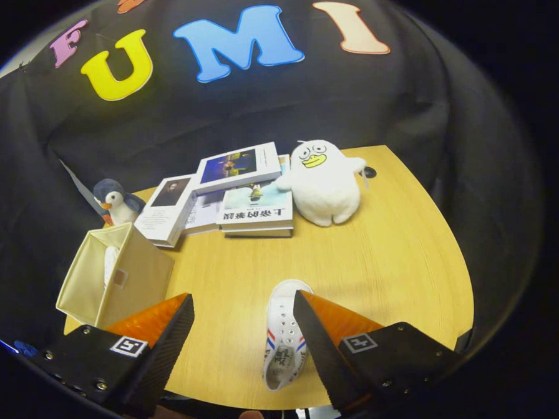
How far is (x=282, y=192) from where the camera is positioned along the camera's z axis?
467 millimetres

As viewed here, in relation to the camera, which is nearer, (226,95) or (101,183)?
(101,183)

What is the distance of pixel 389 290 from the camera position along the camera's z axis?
0.330 meters

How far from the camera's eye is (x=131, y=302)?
0.909 feet

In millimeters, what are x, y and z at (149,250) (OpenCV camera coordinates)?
(-282, 105, 375)

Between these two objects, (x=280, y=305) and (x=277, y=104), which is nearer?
(x=280, y=305)

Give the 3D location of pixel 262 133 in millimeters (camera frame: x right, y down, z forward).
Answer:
(-53, -318, 701)

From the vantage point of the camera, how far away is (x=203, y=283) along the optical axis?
15.76 inches

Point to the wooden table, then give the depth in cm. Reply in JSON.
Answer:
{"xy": [387, 264], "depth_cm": 37.4}

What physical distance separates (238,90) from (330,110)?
12.65 inches

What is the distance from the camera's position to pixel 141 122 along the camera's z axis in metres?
0.604

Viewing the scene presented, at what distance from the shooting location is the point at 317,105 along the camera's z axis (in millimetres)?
612

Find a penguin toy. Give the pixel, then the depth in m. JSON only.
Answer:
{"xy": [117, 204], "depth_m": 0.479}

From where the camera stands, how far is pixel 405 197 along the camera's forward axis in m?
0.502

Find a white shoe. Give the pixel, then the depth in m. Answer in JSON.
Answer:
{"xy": [284, 338], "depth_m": 0.254}

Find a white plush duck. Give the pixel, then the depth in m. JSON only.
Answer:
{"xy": [321, 183], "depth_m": 0.388}

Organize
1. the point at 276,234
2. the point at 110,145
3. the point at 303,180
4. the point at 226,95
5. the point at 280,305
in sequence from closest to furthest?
1. the point at 280,305
2. the point at 303,180
3. the point at 276,234
4. the point at 226,95
5. the point at 110,145

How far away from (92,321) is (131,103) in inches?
33.65

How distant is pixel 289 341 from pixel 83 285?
18.97 inches

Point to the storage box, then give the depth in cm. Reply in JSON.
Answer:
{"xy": [118, 279], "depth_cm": 26.3}

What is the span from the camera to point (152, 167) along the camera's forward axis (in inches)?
30.57

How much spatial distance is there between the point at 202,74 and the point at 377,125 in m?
0.650
